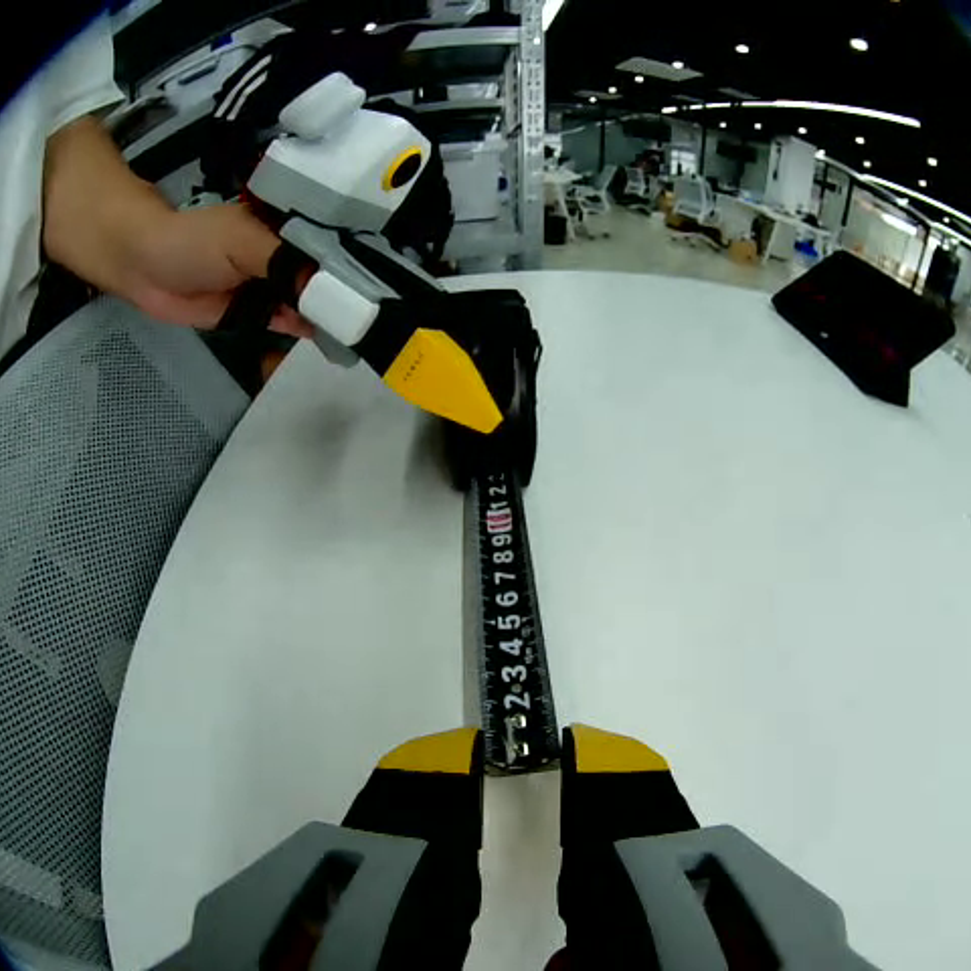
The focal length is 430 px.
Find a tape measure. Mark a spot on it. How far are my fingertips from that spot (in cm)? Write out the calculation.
Where the fingertips would meet: at (537, 708), depth ≈ 12.5 cm
Tape measure: at (514, 688), depth ≈ 12.3 cm
Forward = object depth - fingertip depth = 12.3 - 12.5 = -0.2 cm
Right of the fingertips ≈ -0.7 cm
Down from the fingertips ≈ -0.8 cm
Straight-line distance = sqrt(forward^2 + right^2 + down^2) = sqrt((-0.2)^2 + (-0.7)^2 + (-0.8)^2) = 1.1 cm
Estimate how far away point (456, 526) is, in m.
0.204
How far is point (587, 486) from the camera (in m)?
0.222
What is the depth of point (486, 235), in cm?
90.8
